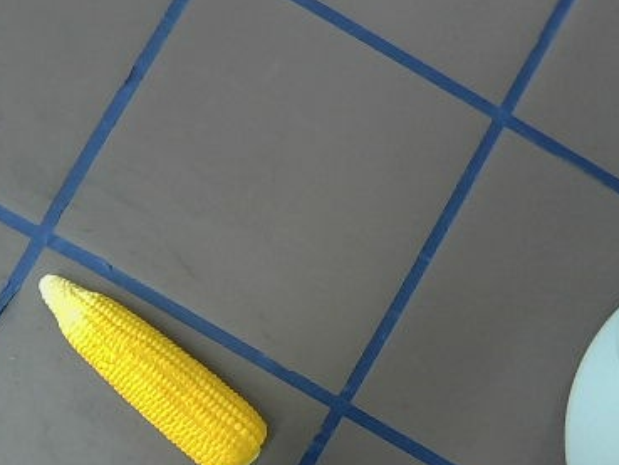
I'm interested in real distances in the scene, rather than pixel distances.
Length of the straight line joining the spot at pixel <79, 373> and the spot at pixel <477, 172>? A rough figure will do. The distance is about 32 centimetres.
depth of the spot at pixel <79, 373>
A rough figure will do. 52 centimetres or so.
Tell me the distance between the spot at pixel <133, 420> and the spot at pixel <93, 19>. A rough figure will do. 28 centimetres or so.
